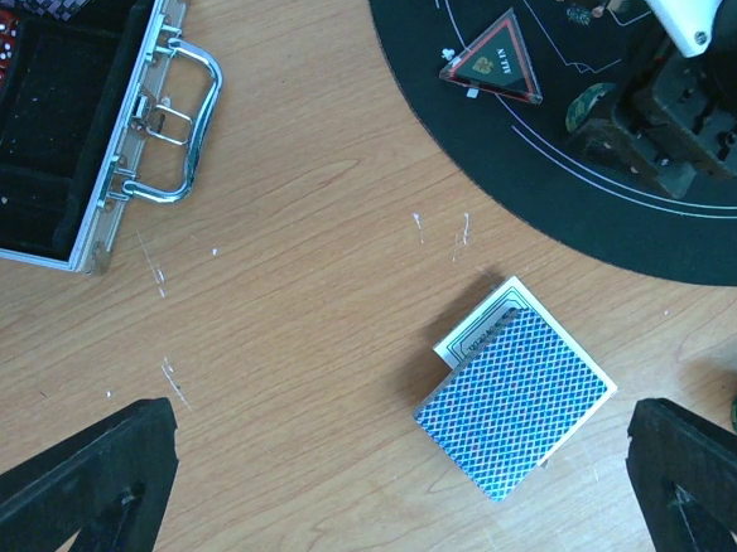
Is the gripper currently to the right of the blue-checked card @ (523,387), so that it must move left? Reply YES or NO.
NO
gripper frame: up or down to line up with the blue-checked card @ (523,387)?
down
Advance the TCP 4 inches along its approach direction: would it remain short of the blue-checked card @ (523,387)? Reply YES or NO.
YES
